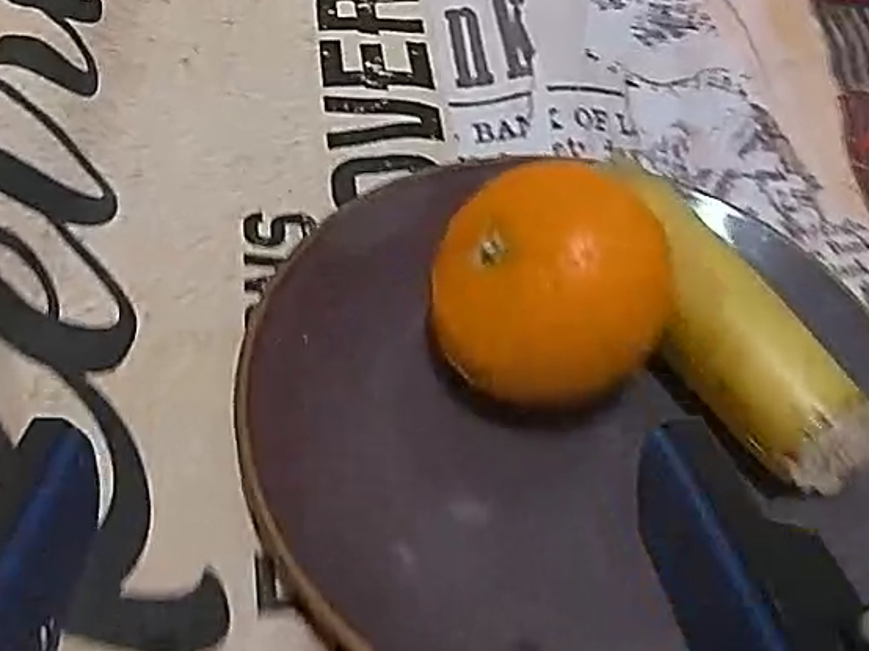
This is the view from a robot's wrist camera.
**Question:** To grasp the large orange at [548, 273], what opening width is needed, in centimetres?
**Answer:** 6.1 cm

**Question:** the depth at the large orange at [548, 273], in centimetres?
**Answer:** 22.8 cm

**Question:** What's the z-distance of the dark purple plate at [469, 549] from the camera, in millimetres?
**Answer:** 220 mm

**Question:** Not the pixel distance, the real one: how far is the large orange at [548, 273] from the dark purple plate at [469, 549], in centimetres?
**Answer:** 6.9 cm

